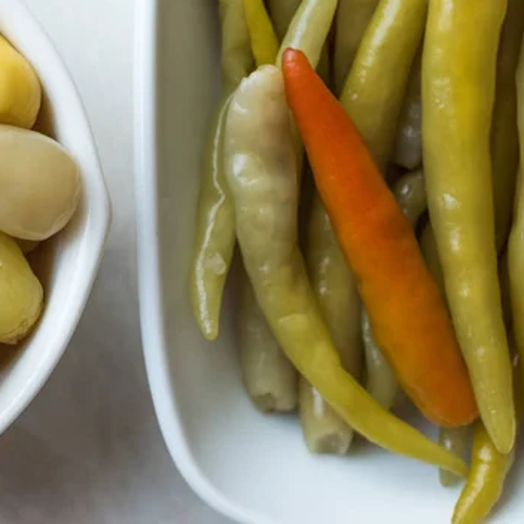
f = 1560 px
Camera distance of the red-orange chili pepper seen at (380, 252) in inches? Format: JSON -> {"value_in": 11.4}
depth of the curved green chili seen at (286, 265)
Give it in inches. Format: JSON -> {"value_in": 11.5}
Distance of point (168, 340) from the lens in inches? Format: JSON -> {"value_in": 11.4}
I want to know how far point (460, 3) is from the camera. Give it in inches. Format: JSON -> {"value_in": 11.0}
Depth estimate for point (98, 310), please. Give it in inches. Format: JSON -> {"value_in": 12.5}
